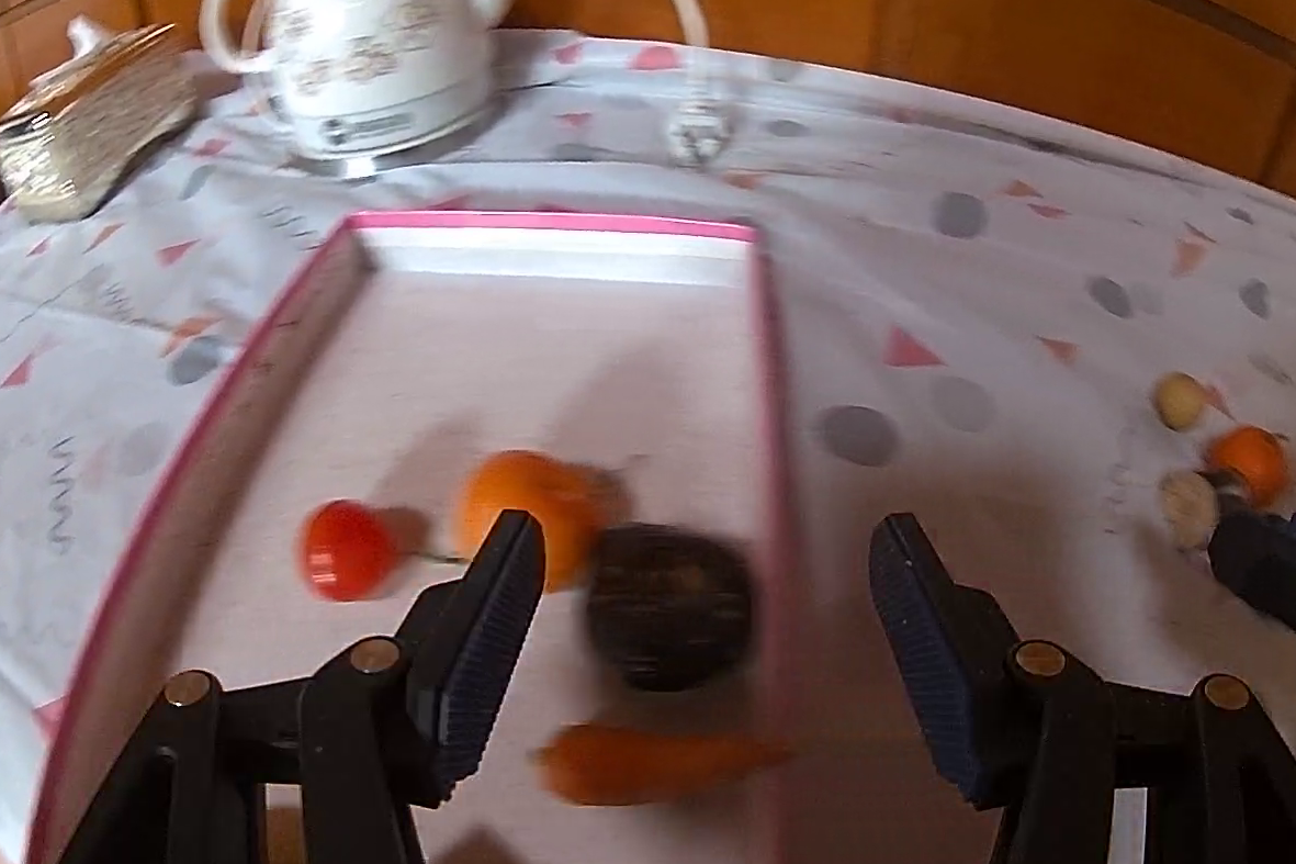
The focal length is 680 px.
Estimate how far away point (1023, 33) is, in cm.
42.9
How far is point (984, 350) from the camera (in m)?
0.281
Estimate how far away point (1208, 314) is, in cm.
32.8
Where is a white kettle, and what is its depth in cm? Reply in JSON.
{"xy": [383, 7], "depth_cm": 31.2}
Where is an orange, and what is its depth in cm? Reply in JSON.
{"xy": [554, 492], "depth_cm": 17.0}
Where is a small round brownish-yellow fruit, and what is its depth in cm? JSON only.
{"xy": [1182, 399], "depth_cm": 25.1}
